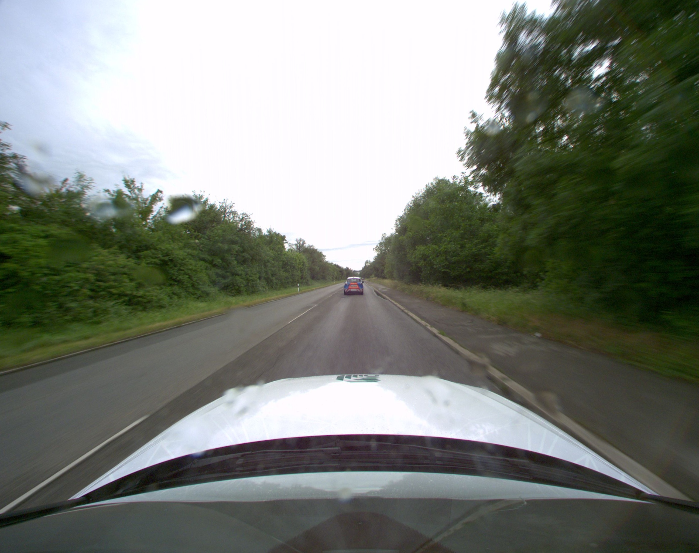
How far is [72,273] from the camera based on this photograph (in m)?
10.6

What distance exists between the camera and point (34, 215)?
1330cm

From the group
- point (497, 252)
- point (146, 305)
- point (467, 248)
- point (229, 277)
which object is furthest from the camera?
point (229, 277)

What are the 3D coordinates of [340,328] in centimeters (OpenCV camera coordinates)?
(-41, 155, 770)

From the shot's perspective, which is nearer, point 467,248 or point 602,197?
point 602,197

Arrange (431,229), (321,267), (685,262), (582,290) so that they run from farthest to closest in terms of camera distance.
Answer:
(321,267) → (431,229) → (582,290) → (685,262)

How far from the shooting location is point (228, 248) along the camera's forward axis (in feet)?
79.8

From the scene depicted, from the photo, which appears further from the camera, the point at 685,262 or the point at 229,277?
the point at 229,277

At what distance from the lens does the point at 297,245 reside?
61.2m

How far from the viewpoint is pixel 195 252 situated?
2183cm

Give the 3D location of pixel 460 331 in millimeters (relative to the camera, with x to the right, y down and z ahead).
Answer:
(2670, 1399, 6566)

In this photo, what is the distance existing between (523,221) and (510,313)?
266 cm

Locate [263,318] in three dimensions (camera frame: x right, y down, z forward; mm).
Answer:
(-3487, 1648, 9985)

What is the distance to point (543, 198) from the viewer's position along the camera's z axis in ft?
15.5

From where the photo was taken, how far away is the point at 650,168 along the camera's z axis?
10.6ft

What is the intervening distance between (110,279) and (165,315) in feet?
8.41

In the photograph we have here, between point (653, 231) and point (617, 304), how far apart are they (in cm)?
150

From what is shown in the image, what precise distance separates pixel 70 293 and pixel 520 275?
20.2m

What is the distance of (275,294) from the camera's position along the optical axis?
83.2ft

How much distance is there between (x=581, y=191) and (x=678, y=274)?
1672mm

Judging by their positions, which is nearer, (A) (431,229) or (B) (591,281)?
(B) (591,281)

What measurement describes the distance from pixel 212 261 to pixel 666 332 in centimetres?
2641

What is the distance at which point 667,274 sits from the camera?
376cm
